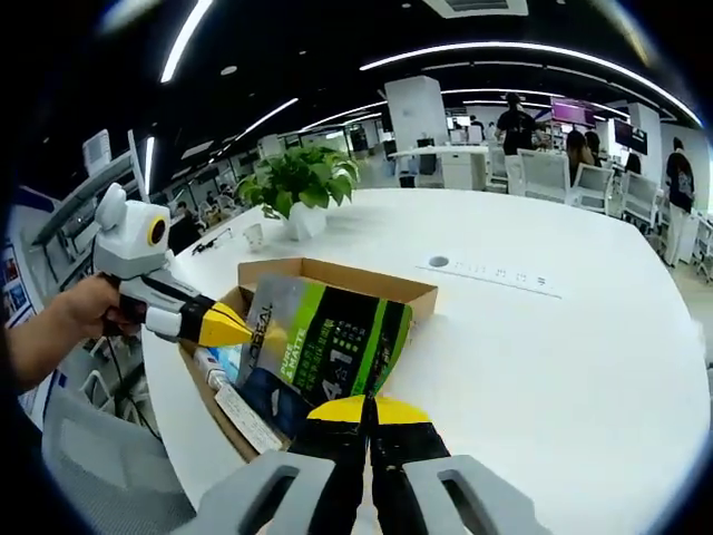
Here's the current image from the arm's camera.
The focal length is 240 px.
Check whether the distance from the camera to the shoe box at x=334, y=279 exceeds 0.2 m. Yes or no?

yes

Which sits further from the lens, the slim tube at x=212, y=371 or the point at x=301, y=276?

Probably the point at x=301, y=276.

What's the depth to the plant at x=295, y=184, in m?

Approximately 0.590 m.

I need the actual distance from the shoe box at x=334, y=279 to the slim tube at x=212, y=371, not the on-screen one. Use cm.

Roughly 26.8 cm.

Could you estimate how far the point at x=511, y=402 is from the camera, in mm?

About 205 mm.

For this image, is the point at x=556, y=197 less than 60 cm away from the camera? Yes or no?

no

